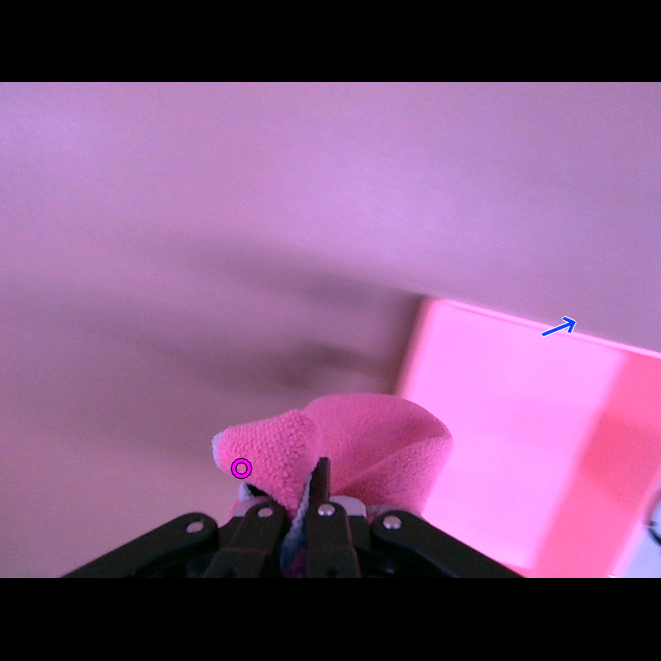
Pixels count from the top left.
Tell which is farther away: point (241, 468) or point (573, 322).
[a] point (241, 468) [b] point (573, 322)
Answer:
[b]
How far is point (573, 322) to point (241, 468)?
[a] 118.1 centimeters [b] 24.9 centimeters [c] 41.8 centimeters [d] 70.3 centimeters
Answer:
[c]
